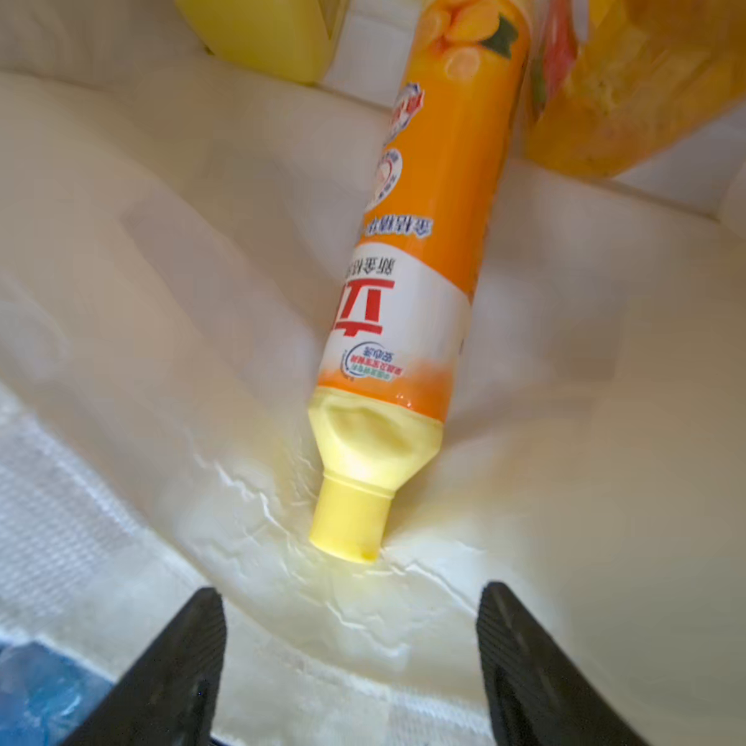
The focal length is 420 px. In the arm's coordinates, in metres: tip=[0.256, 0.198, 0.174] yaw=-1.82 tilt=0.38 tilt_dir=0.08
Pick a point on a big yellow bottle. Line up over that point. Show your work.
Big yellow bottle: pixel (400, 327)
Going straight down, the gripper lands at: (373, 502)
Gap right in the image ≈ 0.008 m
Gap up in the image ≈ 0.059 m
Image right, in the arm's axes = (cos(yaw), sin(yaw)) = (cos(-1.82), sin(-1.82)) = (-0.247, -0.969)
Image up, in the arm's axes = (-sin(yaw), cos(yaw)) = (0.969, -0.247)
Move = gap right · image right + gap up · image up = 0.008 · (-0.247, -0.969) + 0.059 · (0.969, -0.247) = (0.055, -0.022) m
Goal = tip + move = (0.256, 0.198) + (0.055, -0.022) = (0.311, 0.176) m
Distance to move = √(0.055² + (-0.022)²) = 0.059 m
Lined up before the move (within 0.02 m)? 0.059 ≥ 0.02, so no
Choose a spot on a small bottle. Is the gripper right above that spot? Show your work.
Small bottle: pixel (275, 37)
Going straight down, the gripper lands at: (373, 502)
Gap right in the image ≈ -0.053 m
Gap up in the image ≈ 0.185 m
Image right, in the arm's axes = (cos(yaw), sin(yaw)) = (cos(-1.82), sin(-1.82)) = (-0.247, -0.969)
Image up, in the arm's axes = (-sin(yaw), cos(yaw)) = (0.969, -0.247)
Move = gap right · image right + gap up · image up = -0.053 · (-0.247, -0.969) + 0.185 · (0.969, -0.247) = (0.192, 0.006) m
Goal = tip + move = (0.256, 0.198) + (0.192, 0.006) = (0.448, 0.204) m
Distance to move = √(0.192² + 0.006²) = 0.192 m
Lined up (within 0.02 m)? 0.192 ≥ 0.02, so no
